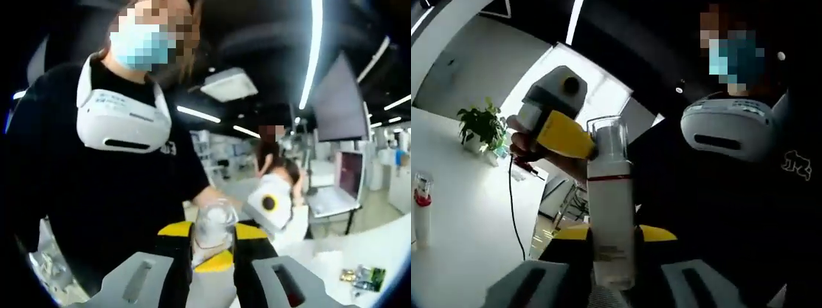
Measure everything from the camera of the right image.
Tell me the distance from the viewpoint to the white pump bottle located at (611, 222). about 9.7 centimetres
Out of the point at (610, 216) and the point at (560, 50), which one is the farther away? the point at (560, 50)
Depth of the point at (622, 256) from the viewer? about 9.2 centimetres
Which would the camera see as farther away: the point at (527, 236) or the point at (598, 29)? the point at (598, 29)
